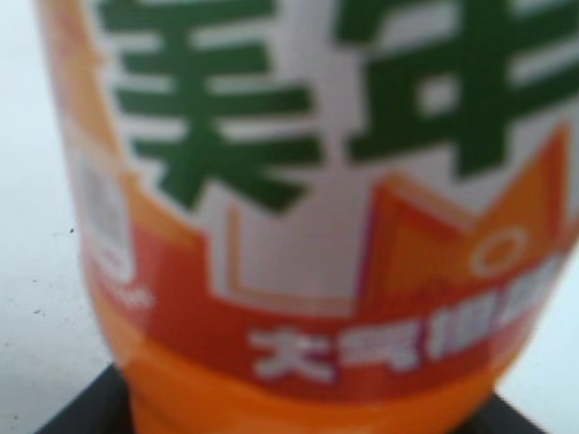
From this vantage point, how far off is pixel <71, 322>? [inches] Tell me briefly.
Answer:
Maybe 7.5 inches.
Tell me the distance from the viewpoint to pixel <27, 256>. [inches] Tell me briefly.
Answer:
Maybe 8.1 inches.
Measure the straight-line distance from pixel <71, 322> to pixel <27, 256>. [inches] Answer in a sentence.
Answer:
It comes to 1.4 inches.
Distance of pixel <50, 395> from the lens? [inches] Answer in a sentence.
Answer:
That's 6.9 inches.
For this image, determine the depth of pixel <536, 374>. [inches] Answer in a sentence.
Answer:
I'd estimate 8.0 inches.
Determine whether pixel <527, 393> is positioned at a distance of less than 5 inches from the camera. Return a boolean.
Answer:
False
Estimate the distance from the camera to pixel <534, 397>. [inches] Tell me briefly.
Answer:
Roughly 7.9 inches from the viewpoint.
